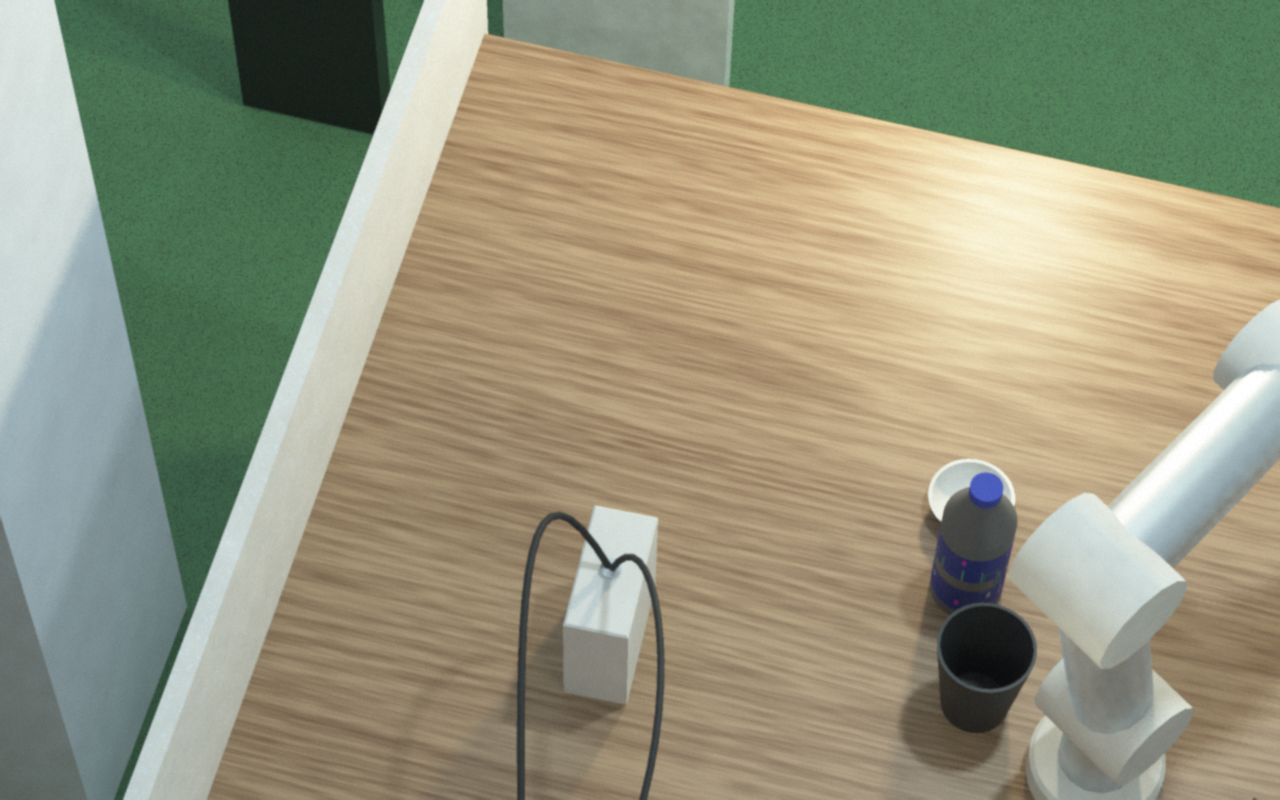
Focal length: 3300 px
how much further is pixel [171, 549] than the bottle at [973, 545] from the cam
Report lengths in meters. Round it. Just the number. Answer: 0.9
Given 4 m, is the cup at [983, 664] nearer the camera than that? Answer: yes
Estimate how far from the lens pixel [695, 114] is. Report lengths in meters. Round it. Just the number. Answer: 3.4
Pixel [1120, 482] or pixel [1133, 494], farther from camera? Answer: pixel [1120, 482]
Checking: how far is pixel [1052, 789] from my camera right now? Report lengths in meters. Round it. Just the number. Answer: 2.9
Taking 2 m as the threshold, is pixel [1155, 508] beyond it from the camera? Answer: yes
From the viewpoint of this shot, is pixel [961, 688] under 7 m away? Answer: yes
